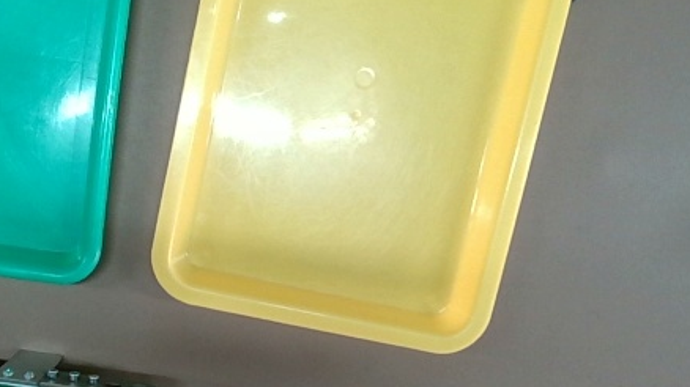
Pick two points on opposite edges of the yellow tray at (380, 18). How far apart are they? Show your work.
Actual span ~ 26.3 cm
Edge pixels: (187, 67), (534, 140)
Span in the image = sqrt((534 - 187)**2 + (140 - 67)**2) = 355 px
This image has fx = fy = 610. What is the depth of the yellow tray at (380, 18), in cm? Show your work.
Distance from the camera = focal length * actual span / span in the image = 610 * 26.3 / 355 = 45.2 cm
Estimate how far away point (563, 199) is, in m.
0.49
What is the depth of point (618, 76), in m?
0.48
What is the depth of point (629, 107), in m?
0.48
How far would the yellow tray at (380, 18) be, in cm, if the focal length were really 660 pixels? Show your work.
Distance from the camera = focal length * actual span / span in the image = 660 * 26.3 / 355 = 48.9 cm
